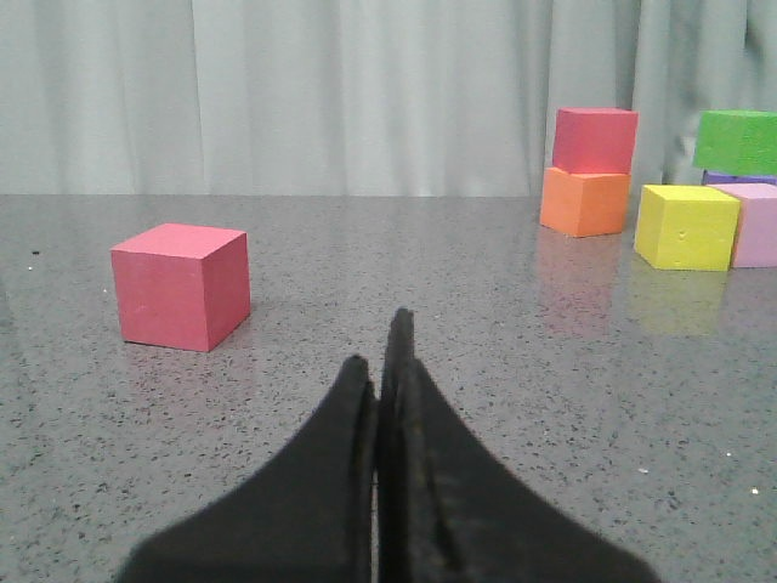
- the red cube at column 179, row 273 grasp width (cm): 8.1
